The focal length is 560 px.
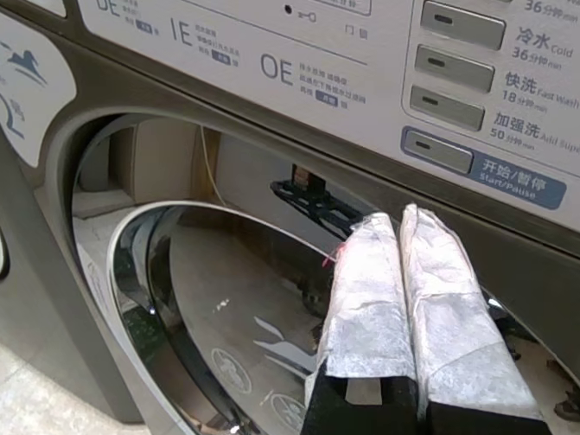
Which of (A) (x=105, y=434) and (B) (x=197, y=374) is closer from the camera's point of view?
(B) (x=197, y=374)

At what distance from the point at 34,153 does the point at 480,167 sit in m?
0.396

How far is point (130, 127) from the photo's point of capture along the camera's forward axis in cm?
38.8

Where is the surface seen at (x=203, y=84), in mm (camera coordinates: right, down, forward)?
(-40, -64, 282)

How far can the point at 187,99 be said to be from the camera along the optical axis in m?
0.300

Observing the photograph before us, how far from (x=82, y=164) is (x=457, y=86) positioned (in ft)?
1.137

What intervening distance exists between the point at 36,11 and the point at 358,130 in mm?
216

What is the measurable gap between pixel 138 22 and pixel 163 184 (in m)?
0.137

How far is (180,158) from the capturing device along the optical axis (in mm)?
368

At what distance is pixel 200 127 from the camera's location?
0.333 m

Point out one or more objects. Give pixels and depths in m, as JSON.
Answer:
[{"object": "control panel", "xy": [349, 51], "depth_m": 0.215}]

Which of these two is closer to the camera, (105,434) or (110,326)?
(110,326)

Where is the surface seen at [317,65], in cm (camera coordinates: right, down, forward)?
(1.3, -6.1, 22.9)

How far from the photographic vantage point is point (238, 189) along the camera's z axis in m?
0.344

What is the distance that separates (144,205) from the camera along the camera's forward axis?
1.426 feet

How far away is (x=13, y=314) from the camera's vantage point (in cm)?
99.6

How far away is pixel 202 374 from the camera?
2.115 ft

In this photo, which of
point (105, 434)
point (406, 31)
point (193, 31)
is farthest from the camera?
point (105, 434)
